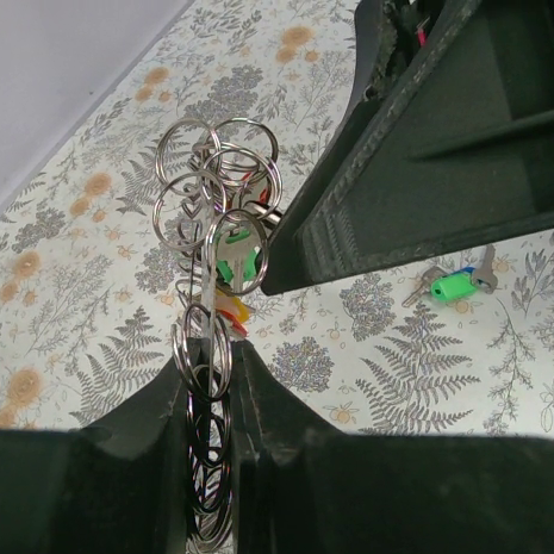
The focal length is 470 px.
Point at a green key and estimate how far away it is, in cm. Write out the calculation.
Pixel: (449, 288)
Opposite edges: (431, 294), (471, 281)
Apparent size = √((471 − 431)² + (294 − 281)²) = 42 px
Physical size ≈ 3.9 cm
Distance from the camera = focal length × physical size / apparent size = 470 × 3.9 / 42 = 43.6 cm
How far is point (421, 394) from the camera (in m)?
0.41
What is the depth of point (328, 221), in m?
0.10
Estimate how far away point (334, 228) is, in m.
0.10
